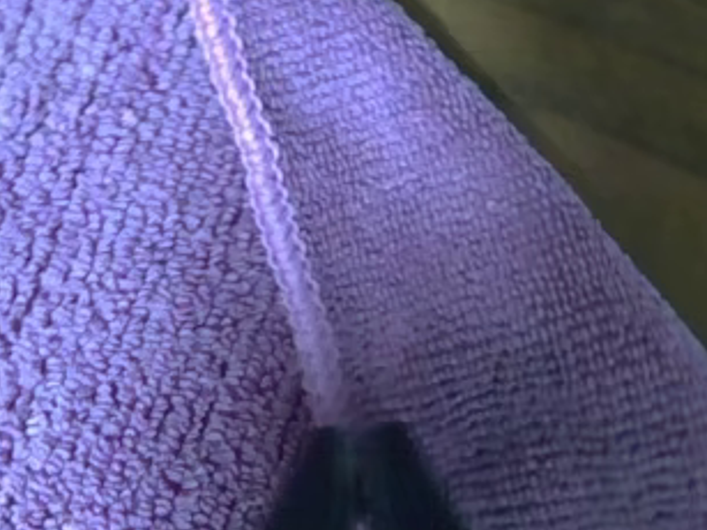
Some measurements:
<question>closest to cam between the surface at [351, 144] and the surface at [392, 512]?</question>
<answer>Should be the surface at [392, 512].</answer>
<question>How far into the scene is the surface at [282, 47], counting from the camera? Give it in millimeters. No need to be exact.</question>
<answer>103 mm.</answer>
<question>How far is it from the surface at [351, 144] over to the surface at [470, 134]? Give it in millimeters. No need to be exact.</question>
<answer>That's roughly 18 mm.</answer>
